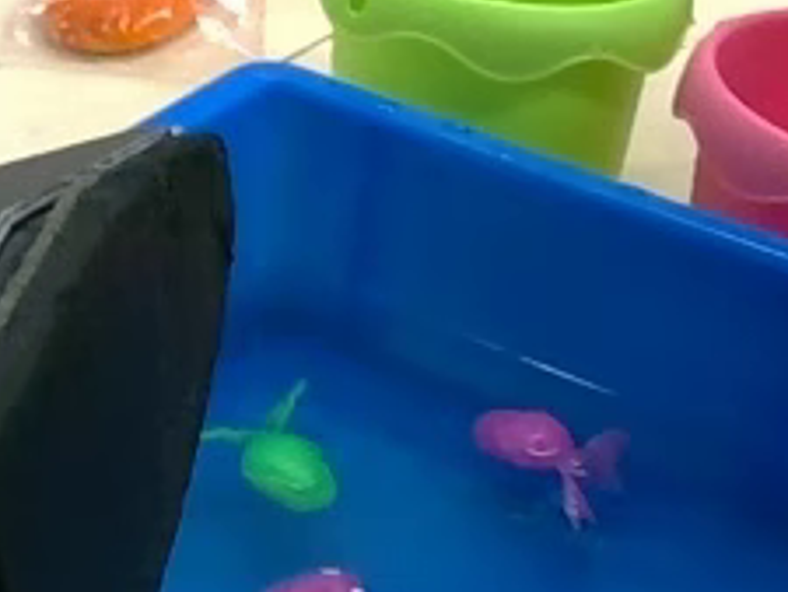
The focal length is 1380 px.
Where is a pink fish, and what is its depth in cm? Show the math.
Pixel: (520, 439)
Opposite edges: (514, 410), (612, 489)
Size in pixels = sqrt((612 - 514)^2 + (489 - 410)^2) = 126 px
Actual size: about 3.0 cm
Distance from the camera = focal length * actual size / size in pixels = 1380 * 3.0 / 126 = 32.9 cm
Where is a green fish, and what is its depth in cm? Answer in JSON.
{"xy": [288, 467], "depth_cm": 30.8}
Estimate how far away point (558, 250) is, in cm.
32.8
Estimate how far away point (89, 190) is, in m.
0.076
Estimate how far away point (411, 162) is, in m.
0.334
